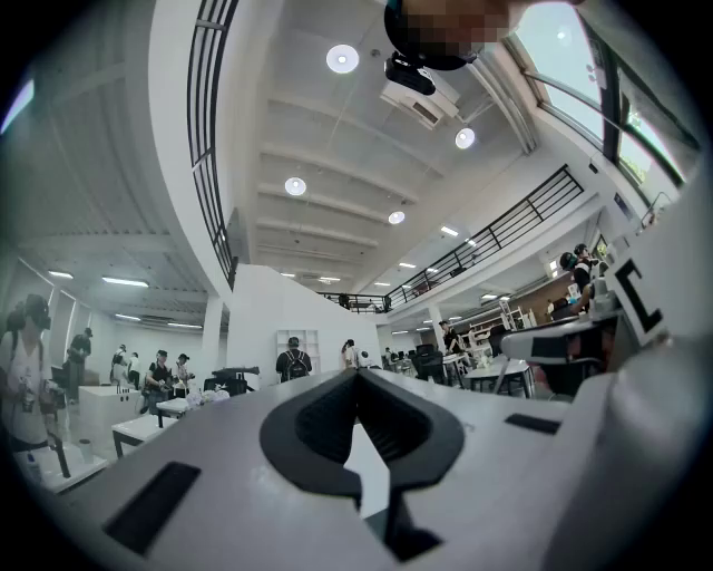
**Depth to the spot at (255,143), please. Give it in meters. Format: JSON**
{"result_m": 3.38}

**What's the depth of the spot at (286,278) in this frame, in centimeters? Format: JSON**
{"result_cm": 479}

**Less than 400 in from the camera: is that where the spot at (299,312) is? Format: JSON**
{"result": true}

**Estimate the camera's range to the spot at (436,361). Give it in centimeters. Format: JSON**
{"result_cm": 254}

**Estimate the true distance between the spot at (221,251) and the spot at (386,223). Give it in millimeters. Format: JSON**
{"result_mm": 6888}

